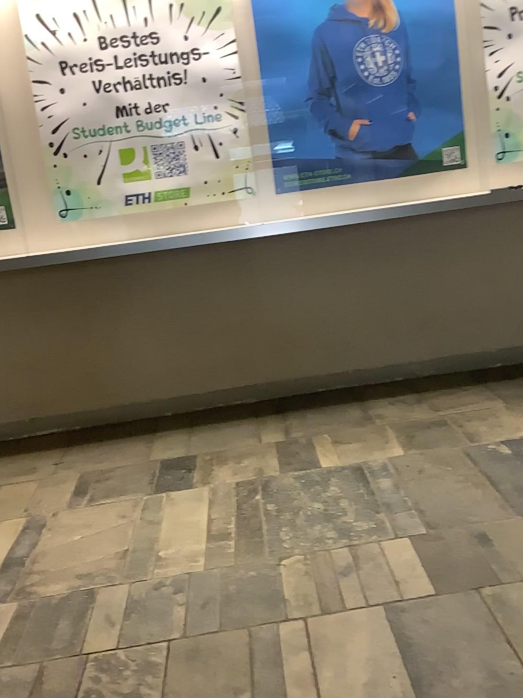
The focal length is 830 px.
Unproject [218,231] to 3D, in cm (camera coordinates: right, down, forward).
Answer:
(-18, -48, 342)

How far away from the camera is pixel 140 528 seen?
2.55m

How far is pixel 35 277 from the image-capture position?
356 centimetres

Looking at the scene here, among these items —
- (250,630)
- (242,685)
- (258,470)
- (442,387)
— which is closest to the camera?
(242,685)

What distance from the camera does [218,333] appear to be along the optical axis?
12.0 feet

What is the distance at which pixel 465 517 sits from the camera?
2.31 metres

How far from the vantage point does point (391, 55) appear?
11.1 ft

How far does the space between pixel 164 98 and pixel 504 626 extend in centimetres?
244

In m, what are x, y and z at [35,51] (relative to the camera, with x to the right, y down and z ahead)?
(-0.91, -1.20, 3.32)

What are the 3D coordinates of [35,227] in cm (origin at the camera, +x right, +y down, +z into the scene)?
(-94, -50, 346)

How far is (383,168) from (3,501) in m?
1.98

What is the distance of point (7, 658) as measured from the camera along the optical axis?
1.97 meters

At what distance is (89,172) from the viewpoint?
343cm

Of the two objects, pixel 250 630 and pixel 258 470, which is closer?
pixel 250 630

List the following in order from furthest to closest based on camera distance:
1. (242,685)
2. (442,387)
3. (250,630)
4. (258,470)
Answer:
(442,387) → (258,470) → (250,630) → (242,685)

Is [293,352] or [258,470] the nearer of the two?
[258,470]

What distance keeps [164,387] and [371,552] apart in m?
1.69

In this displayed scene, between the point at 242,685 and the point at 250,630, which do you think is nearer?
the point at 242,685

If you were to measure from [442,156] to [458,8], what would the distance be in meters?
0.62

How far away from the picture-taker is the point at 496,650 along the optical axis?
1715mm

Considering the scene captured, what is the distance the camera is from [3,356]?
11.9 ft

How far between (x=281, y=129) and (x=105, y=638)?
2.19m

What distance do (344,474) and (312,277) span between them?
1.12 metres
